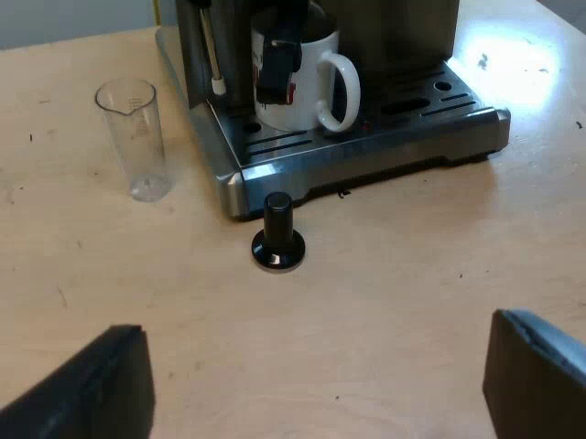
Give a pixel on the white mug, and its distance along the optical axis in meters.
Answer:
(307, 82), 0.507 meters

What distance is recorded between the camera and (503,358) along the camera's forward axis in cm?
11.1

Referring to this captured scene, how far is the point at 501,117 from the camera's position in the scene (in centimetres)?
58.2

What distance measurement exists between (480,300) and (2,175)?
0.485 meters

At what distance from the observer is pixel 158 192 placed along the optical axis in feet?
1.814

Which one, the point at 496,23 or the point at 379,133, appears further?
the point at 496,23

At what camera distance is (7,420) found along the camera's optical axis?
0.260ft

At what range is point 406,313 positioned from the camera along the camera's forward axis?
47.5cm

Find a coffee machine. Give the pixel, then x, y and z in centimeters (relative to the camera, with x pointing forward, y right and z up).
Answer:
[366, 146], at (54.2, 6.5, 8.5)

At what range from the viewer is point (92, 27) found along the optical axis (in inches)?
34.70

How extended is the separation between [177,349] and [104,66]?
0.435 m

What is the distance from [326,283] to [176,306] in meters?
0.132

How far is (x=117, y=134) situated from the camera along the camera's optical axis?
1.605ft

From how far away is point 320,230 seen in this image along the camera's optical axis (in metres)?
0.537

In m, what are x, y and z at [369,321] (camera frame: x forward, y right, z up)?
(0.468, 0.058, -0.074)

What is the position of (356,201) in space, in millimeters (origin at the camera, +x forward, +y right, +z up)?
(566, 57, 33)

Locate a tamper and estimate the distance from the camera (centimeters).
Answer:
(277, 238), 48.2 centimeters

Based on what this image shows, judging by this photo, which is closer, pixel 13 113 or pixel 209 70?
pixel 209 70

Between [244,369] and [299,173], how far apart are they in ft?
0.620

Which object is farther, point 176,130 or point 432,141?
point 176,130

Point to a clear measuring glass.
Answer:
(135,137)
